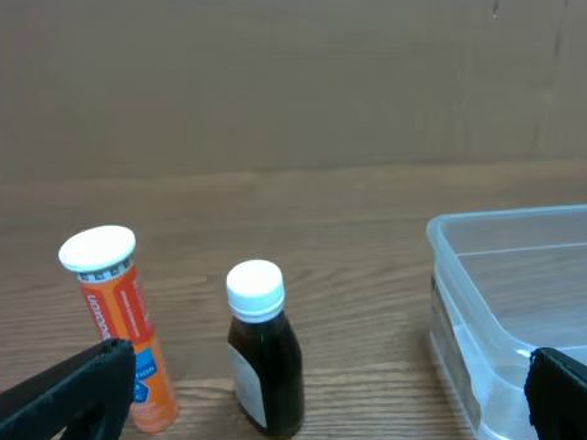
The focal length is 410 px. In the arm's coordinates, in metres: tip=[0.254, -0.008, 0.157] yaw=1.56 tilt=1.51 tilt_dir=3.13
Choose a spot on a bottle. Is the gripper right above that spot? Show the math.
Bottle: pixel (265, 349)
Where the gripper would land: below the image
Gap right in the image ≈ -0.034 m
Gap up in the image ≈ 0.091 m
Image right, in the arm's axes = (cos(yaw), sin(yaw)) = (cos(1.56), sin(1.56)) = (0.011, 1.000)
Image up, in the arm's axes = (-sin(yaw), cos(yaw)) = (-1.000, 0.011)
Move = gap right × image right + gap up × image up = -0.034 × (0.011, 1.000) + 0.091 × (-1.000, 0.011) = (-0.091, -0.033) m
Target = tip + move = (0.254, -0.008) + (-0.091, -0.033) = (0.163, -0.041) m
Distance to move = √((-0.091)² + (-0.033)²) = 0.097 m
Lined up (within 0.02 m)? 0.097 ≥ 0.02, so no
